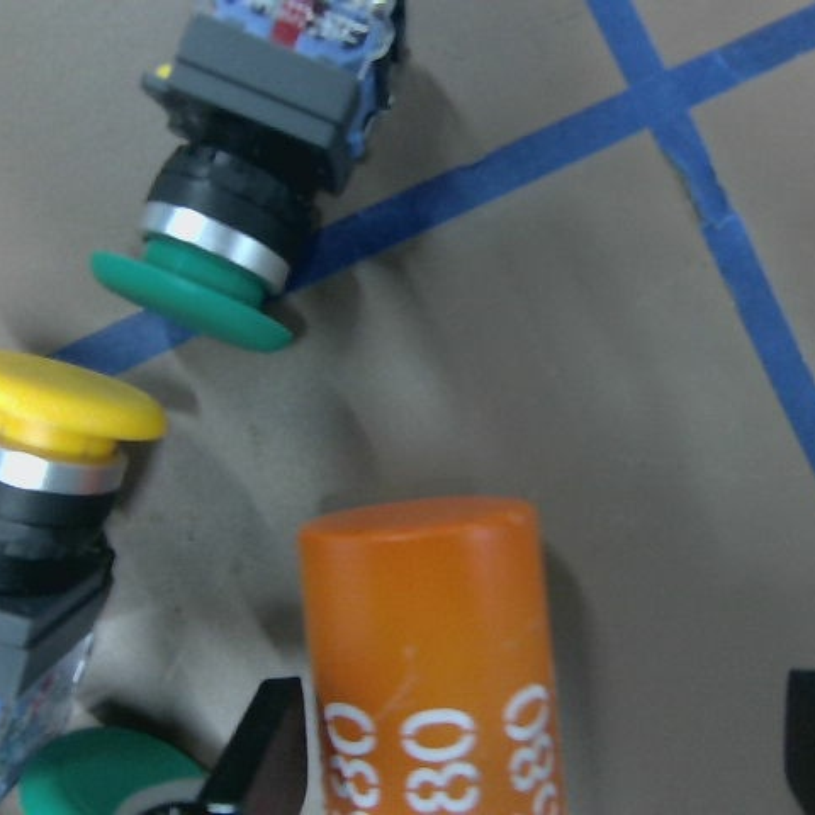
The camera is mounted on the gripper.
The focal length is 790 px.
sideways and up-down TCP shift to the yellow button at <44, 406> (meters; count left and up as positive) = (0.085, 0.061)
